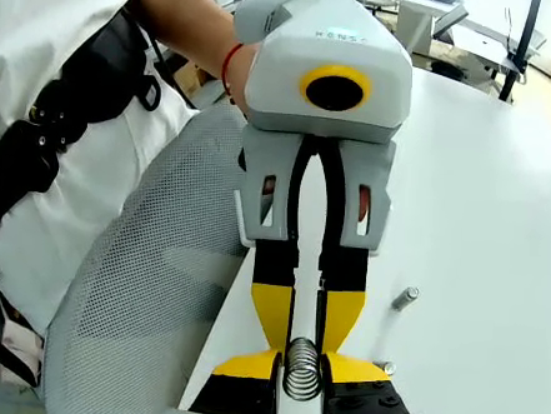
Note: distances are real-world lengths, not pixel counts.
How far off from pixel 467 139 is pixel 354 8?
0.488 meters

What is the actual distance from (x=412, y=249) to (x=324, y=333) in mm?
250

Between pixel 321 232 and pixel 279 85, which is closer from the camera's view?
pixel 279 85

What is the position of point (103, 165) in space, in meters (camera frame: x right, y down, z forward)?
(-0.136, -0.035, 0.176)

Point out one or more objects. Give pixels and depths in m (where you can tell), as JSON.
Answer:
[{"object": "short silver metal pin", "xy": [405, 299], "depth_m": 0.242}, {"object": "grey mesh chair", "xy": [145, 308]}]

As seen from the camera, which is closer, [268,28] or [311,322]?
[268,28]

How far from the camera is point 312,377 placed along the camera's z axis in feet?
0.306

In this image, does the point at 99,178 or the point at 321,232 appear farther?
the point at 321,232

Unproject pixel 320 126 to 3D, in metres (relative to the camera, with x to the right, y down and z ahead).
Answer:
(0.022, -0.040, 0.127)

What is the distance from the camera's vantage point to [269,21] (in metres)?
0.094

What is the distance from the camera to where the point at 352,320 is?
12.0 centimetres

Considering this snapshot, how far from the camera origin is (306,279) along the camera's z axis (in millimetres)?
313

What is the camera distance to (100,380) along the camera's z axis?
18.5 centimetres

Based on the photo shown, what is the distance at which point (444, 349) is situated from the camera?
0.236 meters

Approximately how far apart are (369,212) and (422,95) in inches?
21.50

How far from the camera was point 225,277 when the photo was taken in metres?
0.349

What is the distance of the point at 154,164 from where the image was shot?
0.902 ft

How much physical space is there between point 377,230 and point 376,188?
2.2 cm
